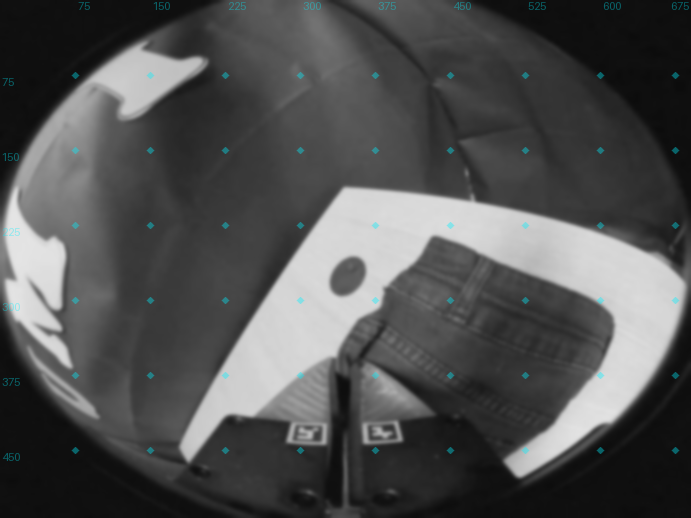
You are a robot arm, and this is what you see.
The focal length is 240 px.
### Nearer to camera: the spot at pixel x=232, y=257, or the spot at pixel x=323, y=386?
The spot at pixel x=323, y=386.

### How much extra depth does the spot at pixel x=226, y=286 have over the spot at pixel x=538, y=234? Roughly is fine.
22 centimetres.

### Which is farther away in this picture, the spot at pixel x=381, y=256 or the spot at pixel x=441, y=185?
The spot at pixel x=441, y=185.

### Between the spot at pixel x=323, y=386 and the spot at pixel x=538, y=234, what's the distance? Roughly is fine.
23 centimetres.

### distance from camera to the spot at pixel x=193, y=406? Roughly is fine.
39 centimetres.

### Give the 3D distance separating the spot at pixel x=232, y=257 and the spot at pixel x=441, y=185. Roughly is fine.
53 centimetres.

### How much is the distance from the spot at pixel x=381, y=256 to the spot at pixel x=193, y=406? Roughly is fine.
63 centimetres.

